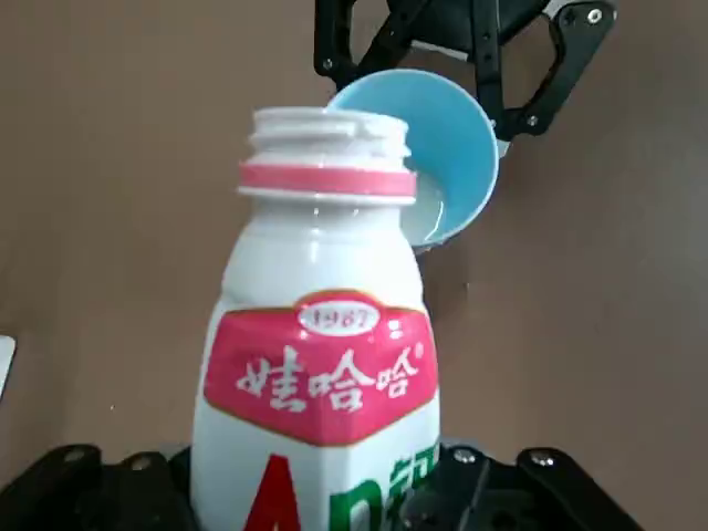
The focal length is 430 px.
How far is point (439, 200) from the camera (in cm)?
22.2
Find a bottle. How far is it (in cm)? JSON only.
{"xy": [318, 412], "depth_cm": 7.5}
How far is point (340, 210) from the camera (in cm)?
8.3
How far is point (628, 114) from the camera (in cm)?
26.2
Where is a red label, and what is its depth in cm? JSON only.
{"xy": [323, 371], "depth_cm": 7.5}
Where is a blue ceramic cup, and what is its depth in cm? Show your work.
Location: (450, 138)
Endpoints: (383, 70), (472, 220)
Apparent size = √((472 − 383)² + (220 − 70)²) = 174 px
Actual size ≈ 7.4 cm
Depth = focal length × actual size / apparent size = 430 × 7.4 / 174 = 18.3 cm
